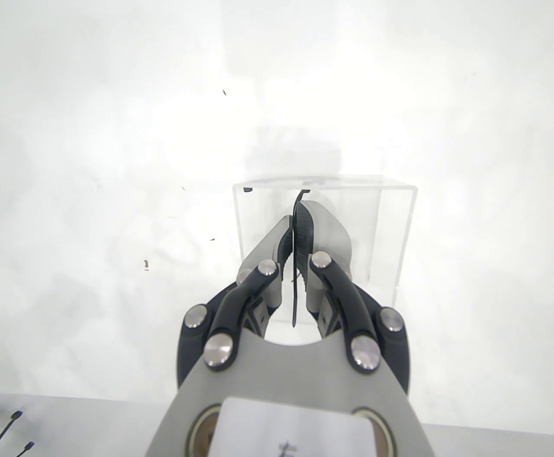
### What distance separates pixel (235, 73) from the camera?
120 mm

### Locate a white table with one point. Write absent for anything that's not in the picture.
(107, 130)

